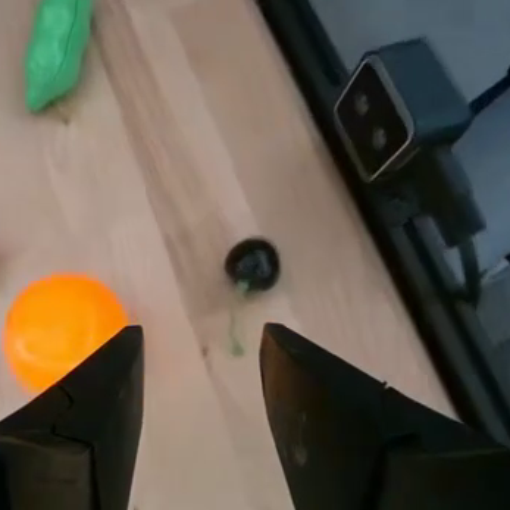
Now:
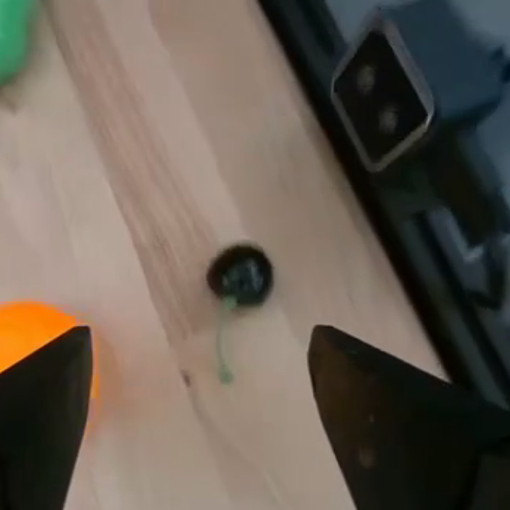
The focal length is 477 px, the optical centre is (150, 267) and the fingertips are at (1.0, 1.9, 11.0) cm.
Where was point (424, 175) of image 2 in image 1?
[410, 187]
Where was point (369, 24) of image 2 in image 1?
[363, 59]
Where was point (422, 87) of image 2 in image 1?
[403, 110]
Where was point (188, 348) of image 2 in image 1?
[206, 325]
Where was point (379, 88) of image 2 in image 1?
[371, 112]
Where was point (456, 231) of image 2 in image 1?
[438, 236]
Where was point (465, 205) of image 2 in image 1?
[442, 209]
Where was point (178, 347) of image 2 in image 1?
[197, 324]
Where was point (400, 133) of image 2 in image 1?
[389, 149]
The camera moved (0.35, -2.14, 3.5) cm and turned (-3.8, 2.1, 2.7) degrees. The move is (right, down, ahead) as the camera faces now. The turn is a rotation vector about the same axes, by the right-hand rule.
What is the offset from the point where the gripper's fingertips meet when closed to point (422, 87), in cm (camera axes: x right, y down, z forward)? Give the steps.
In image 1: (403, 110)
Lens distortion: small
With the camera's turn undone = (403, 110) rotated by (3.8, -2.1, -2.7) degrees = (379, 66)
Parallax in x = 379 - 422 = -43 px
Pixels from centre = 379 - 150 = 229 px
Depth = (focal length × move right - pixels from centre × move ahead) / parallax = (477 × 0.35 - 229 × 3.5) / (-43) = (166.95 - 801.5) / (-43) = -634.55 / (-43) = 14.8 cm
Right of the camera ≈ 8.6 cm
Down from the camera ≈ -5.7 cm
Offset = (right, down, depth) - fingertips = (8.6, -5.7, 14.8) - (1.0, 1.9, 11.0) = (7.6, -7.6, 3.8) cm
Between the fingers? no
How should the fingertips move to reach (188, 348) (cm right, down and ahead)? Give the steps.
In image 1: (206, 325)
Lens distortion: small
With the camera's turn undone = (206, 325) rotated by (3.8, -2.1, -2.7) degrees = (190, 291)
Parallax in y = 291 - 348 = -57 px
Pixels from centre = 291 - 267 = 24 px
Depth = (focal length × move down - pixels from centre × move ahead) / parallax = (477 × (-2.14) - 24 × 3.5) / (-57) = (-1020.78 - 84) / (-57) = -1104.78 / (-57) = 19.4 cm
Right of the camera = (x - centre x) × depth / focal length = (188 - 150) × 19.4 / 477 = 1.5 cm
Down from the camera = (y - centre y) × depth / focal length = (348 - 267) × 19.4 / 477 = 3.3 cm
Offset = (right, down, depth) - fingertips = (1.5, 3.3, 19.4) - (1.0, 1.9, 11.0) = (0.5, 1.4, 8.4) cm
Between the fingers? no
